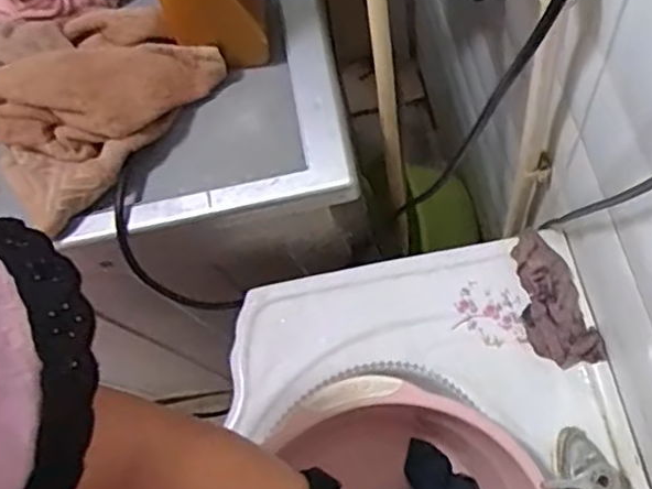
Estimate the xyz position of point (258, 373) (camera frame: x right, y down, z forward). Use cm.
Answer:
(-6.5, 13.0, 68.9)

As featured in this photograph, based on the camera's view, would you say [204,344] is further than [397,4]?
No

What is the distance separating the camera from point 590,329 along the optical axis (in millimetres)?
633

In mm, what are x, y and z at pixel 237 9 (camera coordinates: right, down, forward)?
(-80, -217, 621)

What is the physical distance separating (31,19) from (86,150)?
0.158 metres

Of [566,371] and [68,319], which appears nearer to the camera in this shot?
[68,319]

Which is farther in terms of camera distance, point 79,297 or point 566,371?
point 566,371

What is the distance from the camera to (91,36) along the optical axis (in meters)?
0.638

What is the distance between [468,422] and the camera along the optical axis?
0.595 m

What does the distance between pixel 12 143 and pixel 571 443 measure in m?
0.586

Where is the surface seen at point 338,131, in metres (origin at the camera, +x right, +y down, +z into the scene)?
(0.013, -0.104, 0.611)

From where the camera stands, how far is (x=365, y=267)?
2.325 feet

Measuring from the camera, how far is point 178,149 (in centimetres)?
64.5

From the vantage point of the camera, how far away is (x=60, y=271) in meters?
0.320

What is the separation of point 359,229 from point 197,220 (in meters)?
0.200

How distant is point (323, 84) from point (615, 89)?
0.263 meters

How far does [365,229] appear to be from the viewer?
75.1cm

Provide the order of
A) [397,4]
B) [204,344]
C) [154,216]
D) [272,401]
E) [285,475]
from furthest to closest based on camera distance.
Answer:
[397,4] > [204,344] > [272,401] > [154,216] > [285,475]

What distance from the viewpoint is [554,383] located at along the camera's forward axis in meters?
0.646

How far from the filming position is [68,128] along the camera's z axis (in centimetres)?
61.6

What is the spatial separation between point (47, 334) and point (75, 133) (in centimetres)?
35.2

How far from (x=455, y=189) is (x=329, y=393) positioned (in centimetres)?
83.2

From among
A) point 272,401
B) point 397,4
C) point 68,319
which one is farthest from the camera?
point 397,4
